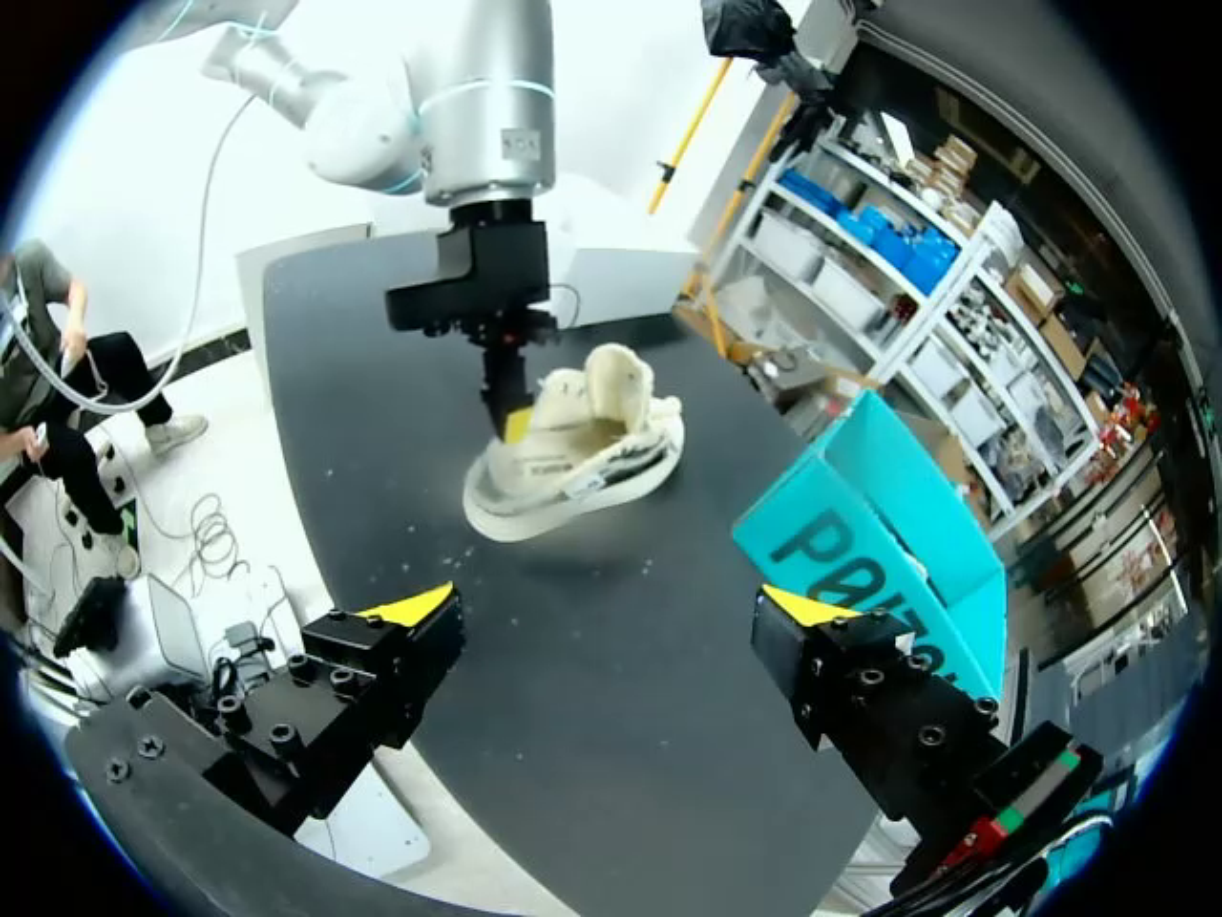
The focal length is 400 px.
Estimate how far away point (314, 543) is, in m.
0.27
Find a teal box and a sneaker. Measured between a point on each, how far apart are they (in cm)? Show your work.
Teal box: at (863, 514), depth: about 31.9 cm
Sneaker: at (600, 411), depth: about 39.9 cm
Offset in the image plane: about 26.3 cm
Depth offset = 39.9 - 31.9 = 8.0 cm
Distance = sqrt(offset in the image plane^2 + depth offset^2) = sqrt(26.3^2 + 8.0^2) = 27.5 cm
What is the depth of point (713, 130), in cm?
160.8
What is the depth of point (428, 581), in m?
0.30
